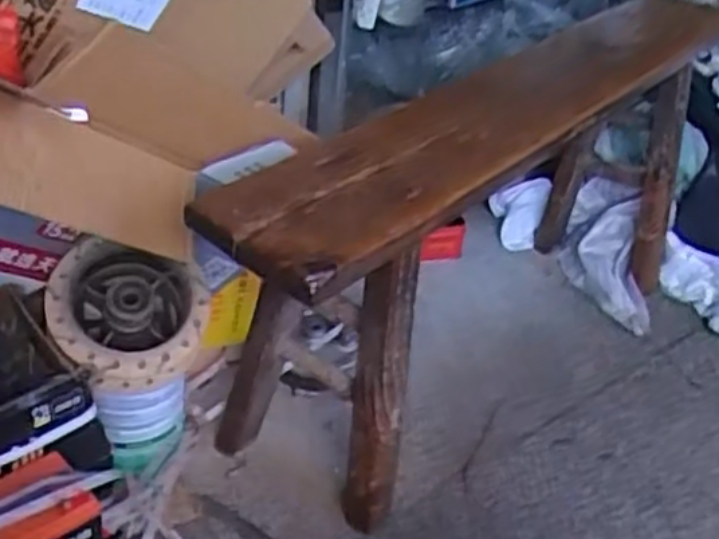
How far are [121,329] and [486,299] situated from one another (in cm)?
67.9

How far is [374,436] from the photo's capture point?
35.14 inches

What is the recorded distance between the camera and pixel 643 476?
1.077 meters

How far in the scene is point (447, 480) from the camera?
1046 millimetres

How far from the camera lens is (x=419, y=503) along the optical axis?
101.5cm

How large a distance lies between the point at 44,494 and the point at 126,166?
0.953 ft

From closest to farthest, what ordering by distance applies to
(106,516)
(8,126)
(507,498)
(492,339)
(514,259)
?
(8,126), (106,516), (507,498), (492,339), (514,259)

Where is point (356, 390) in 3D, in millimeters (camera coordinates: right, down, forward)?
(-4, 120, 894)

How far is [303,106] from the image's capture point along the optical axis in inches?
44.60

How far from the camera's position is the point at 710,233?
1.369m

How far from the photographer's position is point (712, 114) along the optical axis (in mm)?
1438

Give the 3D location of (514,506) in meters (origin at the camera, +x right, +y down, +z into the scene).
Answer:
(0.172, 0.265, 1.028)

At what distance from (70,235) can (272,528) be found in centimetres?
37.5

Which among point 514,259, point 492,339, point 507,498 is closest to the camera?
point 507,498

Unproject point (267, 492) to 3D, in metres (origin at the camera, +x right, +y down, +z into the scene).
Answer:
(-0.102, 0.246, 0.992)

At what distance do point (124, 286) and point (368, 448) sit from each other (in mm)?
293

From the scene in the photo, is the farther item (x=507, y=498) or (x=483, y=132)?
(x=507, y=498)

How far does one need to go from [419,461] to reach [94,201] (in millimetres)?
512

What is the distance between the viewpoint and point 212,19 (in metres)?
0.894

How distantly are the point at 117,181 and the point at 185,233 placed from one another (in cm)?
7.8

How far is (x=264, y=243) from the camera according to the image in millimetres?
699

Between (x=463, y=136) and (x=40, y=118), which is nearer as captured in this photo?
(x=40, y=118)

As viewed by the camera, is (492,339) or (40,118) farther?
(492,339)
